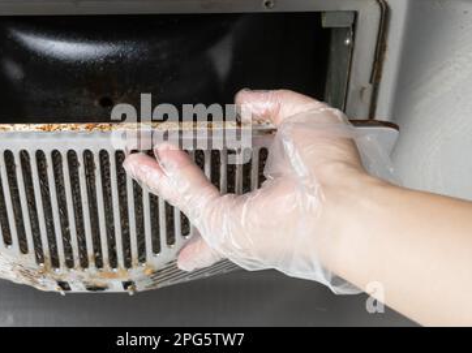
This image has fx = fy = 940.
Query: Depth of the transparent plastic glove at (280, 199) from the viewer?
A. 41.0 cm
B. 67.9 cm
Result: B
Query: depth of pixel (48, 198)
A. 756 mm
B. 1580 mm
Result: A
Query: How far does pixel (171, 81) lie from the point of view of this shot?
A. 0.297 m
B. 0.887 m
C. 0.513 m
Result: B
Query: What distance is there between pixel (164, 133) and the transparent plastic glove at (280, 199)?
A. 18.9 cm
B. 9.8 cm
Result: B
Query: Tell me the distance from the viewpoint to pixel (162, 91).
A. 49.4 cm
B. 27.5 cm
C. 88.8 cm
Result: C
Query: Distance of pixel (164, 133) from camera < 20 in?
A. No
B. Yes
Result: A
